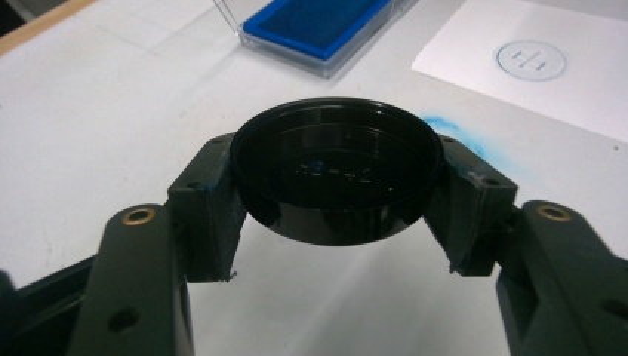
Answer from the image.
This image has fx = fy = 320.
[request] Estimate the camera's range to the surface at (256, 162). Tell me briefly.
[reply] The surface at (256, 162) appears at a camera distance of 9.2 cm.
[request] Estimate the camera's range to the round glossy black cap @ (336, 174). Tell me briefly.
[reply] The round glossy black cap @ (336, 174) appears at a camera distance of 9.2 cm.
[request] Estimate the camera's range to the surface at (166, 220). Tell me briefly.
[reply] The surface at (166, 220) appears at a camera distance of 6.8 cm.
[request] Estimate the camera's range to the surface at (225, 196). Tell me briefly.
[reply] The surface at (225, 196) appears at a camera distance of 8.0 cm.
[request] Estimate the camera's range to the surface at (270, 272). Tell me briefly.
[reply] The surface at (270, 272) appears at a camera distance of 15.0 cm.
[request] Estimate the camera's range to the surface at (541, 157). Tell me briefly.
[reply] The surface at (541, 157) appears at a camera distance of 16.4 cm.
